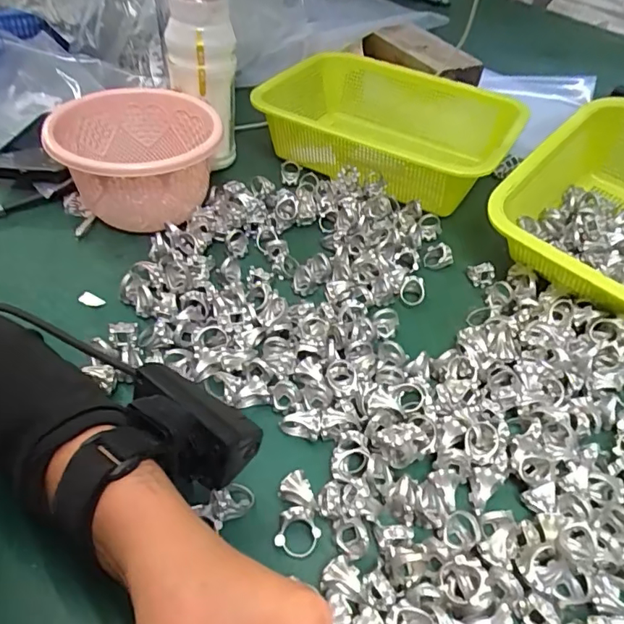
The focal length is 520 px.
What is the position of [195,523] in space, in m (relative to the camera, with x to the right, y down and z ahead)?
(-0.046, 0.083, 0.206)

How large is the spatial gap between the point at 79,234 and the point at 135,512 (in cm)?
34.1

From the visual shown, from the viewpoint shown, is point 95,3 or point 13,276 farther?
point 95,3

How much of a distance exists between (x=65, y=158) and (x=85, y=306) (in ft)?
0.386

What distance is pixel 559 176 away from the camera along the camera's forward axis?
0.486 metres

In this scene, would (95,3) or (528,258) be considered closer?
(528,258)

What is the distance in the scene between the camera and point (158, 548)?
194 millimetres

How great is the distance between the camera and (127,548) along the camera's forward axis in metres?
0.195

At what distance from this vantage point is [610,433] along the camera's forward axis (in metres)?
0.364

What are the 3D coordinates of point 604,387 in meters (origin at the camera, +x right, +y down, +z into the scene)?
(0.212, 0.055, 0.377)

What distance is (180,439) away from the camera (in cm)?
23.5

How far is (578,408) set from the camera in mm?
358

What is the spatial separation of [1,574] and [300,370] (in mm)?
208

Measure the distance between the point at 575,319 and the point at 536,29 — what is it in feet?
2.836

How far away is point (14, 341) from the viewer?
0.283 m

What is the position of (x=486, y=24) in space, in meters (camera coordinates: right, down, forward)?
(0.339, -0.560, 1.016)

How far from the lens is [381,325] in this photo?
0.425 metres

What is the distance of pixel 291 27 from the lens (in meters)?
0.715

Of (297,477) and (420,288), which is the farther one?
(420,288)

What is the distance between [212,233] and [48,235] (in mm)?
151

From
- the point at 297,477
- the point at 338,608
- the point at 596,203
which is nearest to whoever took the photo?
the point at 338,608

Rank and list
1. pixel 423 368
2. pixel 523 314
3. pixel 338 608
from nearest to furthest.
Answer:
pixel 338 608, pixel 423 368, pixel 523 314

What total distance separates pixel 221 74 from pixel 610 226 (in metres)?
0.389
